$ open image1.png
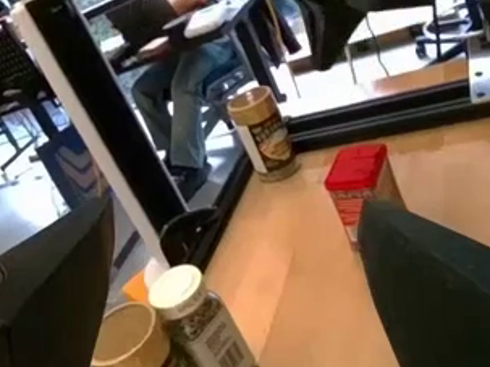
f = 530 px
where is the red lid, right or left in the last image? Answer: right
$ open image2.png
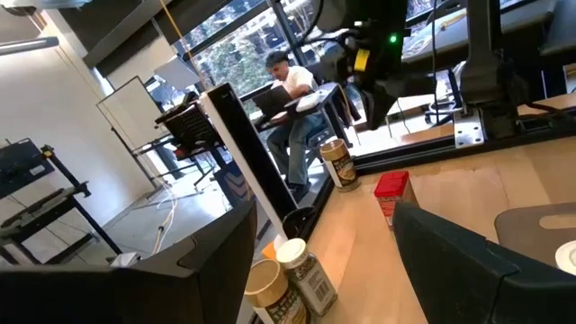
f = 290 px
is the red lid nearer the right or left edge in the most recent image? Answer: right
